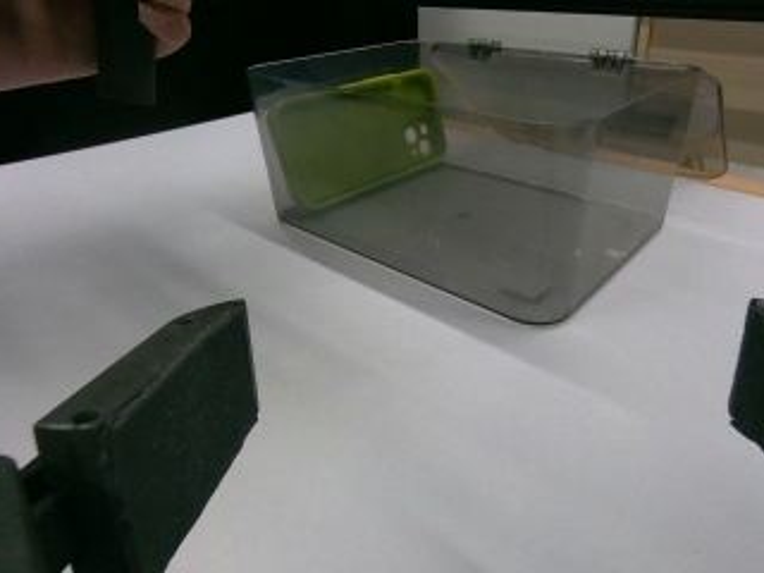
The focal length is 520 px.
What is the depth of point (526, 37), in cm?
151.8
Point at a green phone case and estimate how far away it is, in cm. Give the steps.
Location: (354, 132)
Edges: (346, 86), (372, 190)
Span in the image = √((372 - 346)² + (190 - 86)²) = 107 px
Real span ≈ 5.4 cm
Distance = focal length × real span / span in the image = 520 × 5.4 / 107 = 26.2 cm
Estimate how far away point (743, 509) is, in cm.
17.0
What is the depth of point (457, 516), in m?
0.169
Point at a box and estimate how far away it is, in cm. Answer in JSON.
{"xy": [478, 161], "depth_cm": 22.8}
